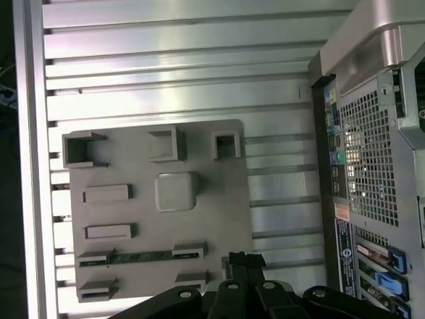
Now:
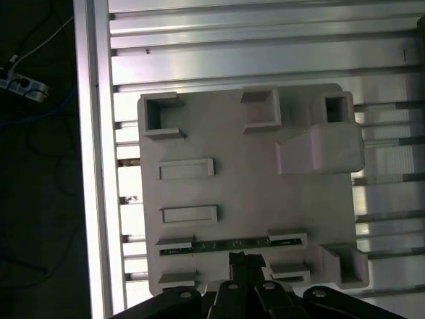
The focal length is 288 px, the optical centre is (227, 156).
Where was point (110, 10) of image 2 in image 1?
[46, 57]
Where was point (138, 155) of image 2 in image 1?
[68, 181]
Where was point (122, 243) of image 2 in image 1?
[55, 255]
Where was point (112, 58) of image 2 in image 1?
[48, 98]
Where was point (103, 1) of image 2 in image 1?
[40, 49]
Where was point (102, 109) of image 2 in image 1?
[39, 141]
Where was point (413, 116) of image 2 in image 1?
[305, 146]
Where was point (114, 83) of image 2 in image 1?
[49, 119]
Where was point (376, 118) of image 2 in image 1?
[276, 148]
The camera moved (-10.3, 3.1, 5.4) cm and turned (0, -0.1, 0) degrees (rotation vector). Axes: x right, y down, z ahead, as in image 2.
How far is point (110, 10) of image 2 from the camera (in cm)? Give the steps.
Same point in image 1: (46, 57)
Lens distortion: small
Without the rotation = (46, 57) rotated by (0, 0.1, 0) degrees = (47, 57)
Shift in x = 47 - 110 = -63 px
Pixels from centre = 47 - 227 = -180 px
Depth = (focal length * move right - pixels from centre * move ahead) / shift = (288 * (-10.3) - (-180) * 5.4) / (-63) = (-2966.4 - (-972)) / (-63) = -1994.4 / (-63) = 31.7 cm
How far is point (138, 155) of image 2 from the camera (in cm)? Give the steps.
Same point in image 1: (68, 181)
Lens distortion: small
Without the rotation = (68, 181) rotated by (0, 0.1, 0) degrees = (69, 181)
Shift in x = 69 - 138 = -69 px
Pixels from centre = 69 - 227 = -158 px
Depth = (focal length * move right - pixels from centre * move ahead) / shift = (288 * (-10.3) - (-158) * 5.4) / (-69) = (-2966.4 - (-853.2)) / (-69) = -2113.2 / (-69) = 30.6 cm
